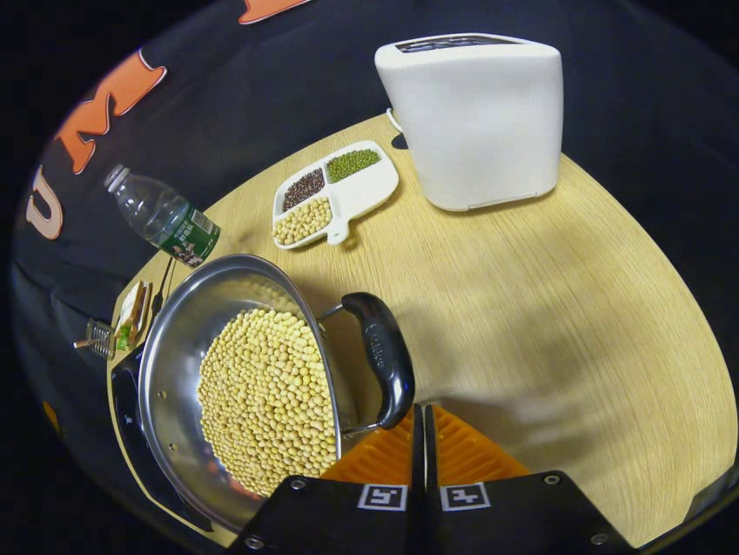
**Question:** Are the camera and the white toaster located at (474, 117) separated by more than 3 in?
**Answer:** Yes.

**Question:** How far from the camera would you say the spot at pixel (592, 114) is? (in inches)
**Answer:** 12.7

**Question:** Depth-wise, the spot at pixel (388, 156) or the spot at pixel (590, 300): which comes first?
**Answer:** spot at pixel (590, 300)

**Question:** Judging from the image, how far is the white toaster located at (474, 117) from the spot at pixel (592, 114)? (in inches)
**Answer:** 18.9

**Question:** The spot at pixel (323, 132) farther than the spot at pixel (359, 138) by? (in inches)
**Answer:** 4.8

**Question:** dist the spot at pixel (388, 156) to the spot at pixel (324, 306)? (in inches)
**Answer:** 9.2

